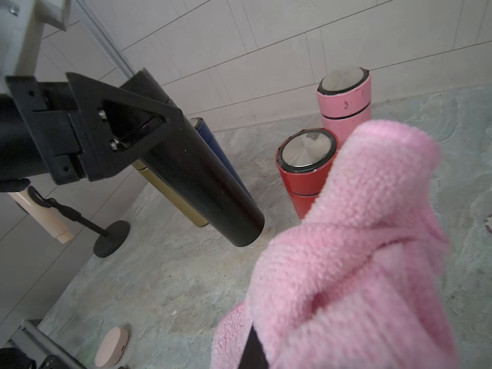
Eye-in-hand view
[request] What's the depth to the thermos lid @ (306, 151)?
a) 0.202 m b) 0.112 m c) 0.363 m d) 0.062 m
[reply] a)
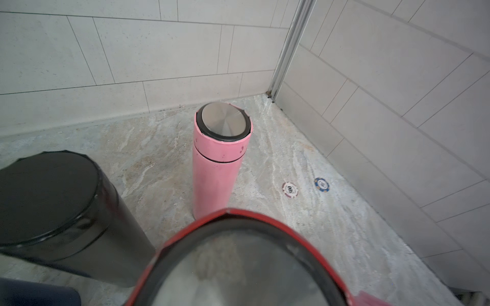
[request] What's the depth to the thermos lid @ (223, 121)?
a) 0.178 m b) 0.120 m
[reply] a)
